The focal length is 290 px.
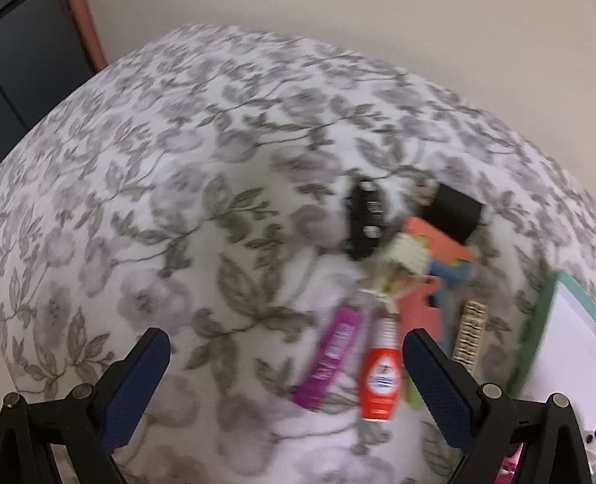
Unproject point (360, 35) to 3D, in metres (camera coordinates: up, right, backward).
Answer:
(0.367, 0.116, -0.404)

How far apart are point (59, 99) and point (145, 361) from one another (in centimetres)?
155.6

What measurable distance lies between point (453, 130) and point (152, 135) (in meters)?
0.396

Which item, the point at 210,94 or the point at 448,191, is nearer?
the point at 448,191

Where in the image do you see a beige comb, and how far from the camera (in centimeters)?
(469, 333), 19.0 centimeters

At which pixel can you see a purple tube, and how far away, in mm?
[330, 361], 189 mm

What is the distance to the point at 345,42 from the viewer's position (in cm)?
43.0

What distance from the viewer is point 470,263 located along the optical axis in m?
0.213

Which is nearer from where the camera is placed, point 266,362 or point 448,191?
point 266,362

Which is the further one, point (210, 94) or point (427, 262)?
point (210, 94)

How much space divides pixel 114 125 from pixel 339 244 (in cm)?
37.4

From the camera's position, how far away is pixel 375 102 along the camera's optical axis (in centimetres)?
34.2

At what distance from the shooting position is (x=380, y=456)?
0.161m

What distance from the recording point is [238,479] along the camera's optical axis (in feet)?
0.502

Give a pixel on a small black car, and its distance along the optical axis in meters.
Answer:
(364, 219), 0.221 meters

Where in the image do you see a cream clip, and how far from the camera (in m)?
[402,256], 0.188 m

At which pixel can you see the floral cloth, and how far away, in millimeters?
(174, 219), 256 millimeters

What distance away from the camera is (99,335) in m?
0.201

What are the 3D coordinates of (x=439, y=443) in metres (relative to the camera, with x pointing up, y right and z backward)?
(-0.155, 0.113, -0.162)

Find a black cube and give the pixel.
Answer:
(453, 210)

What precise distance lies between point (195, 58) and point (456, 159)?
46.4 centimetres

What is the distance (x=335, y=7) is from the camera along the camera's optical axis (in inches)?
15.13

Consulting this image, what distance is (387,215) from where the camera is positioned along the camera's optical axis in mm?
256
